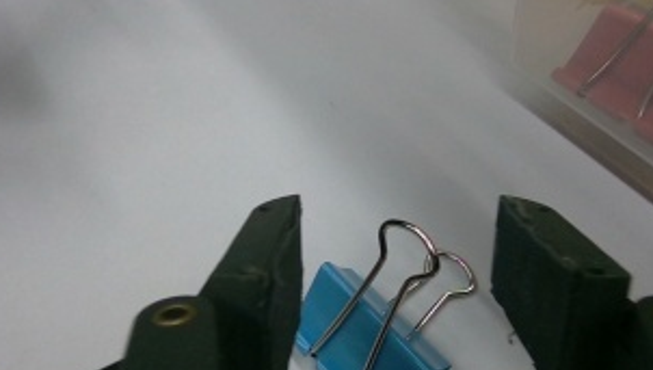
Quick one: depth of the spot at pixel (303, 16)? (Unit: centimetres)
23 centimetres

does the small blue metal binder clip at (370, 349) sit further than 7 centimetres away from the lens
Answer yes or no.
yes

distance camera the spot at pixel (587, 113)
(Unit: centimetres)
14 centimetres

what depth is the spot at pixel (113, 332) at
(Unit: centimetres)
16 centimetres

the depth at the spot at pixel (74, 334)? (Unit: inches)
6 inches

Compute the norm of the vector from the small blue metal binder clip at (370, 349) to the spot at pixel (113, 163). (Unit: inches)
5 inches

